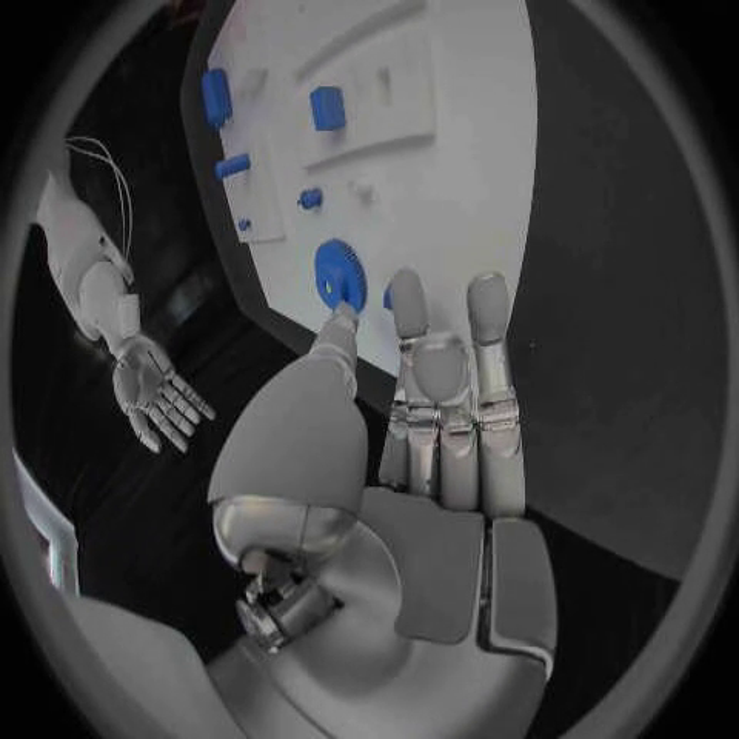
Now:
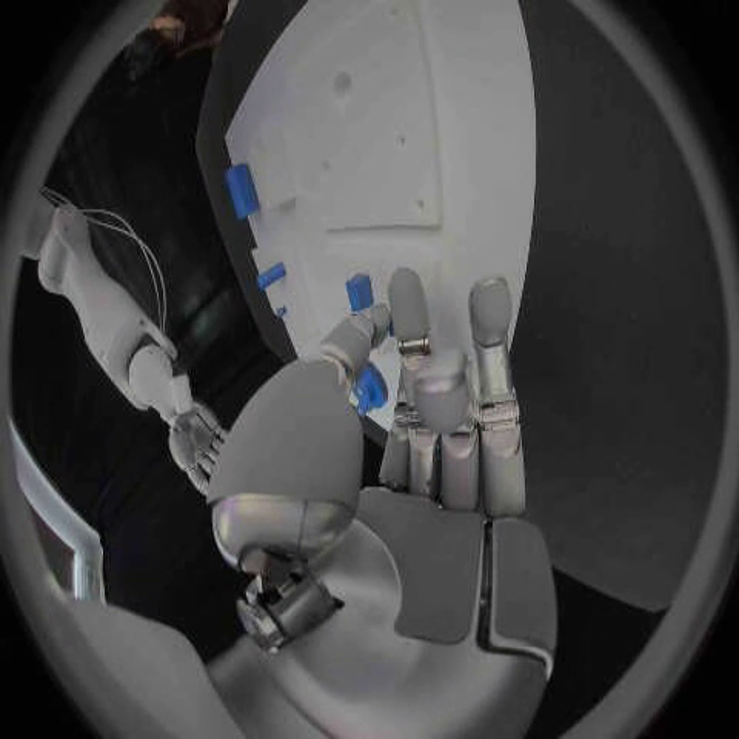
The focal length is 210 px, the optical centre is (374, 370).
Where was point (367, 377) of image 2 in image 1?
[337, 261]
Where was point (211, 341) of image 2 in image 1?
[187, 318]
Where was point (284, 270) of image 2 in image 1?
[248, 161]
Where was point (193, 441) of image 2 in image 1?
[140, 382]
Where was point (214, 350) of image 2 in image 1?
[190, 328]
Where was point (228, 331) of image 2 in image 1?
[205, 309]
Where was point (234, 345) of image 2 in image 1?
[211, 324]
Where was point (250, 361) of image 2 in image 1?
[227, 341]
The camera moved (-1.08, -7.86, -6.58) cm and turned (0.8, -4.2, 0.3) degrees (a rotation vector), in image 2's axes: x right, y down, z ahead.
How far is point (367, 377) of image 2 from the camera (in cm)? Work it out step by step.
In image 1: (337, 261)
Lens distortion: too large to triangulate
Depth ~ 23.7 cm
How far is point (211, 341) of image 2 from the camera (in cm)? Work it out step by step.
In image 1: (187, 318)
Lens distortion: too large to triangulate
Depth ~ 108.9 cm
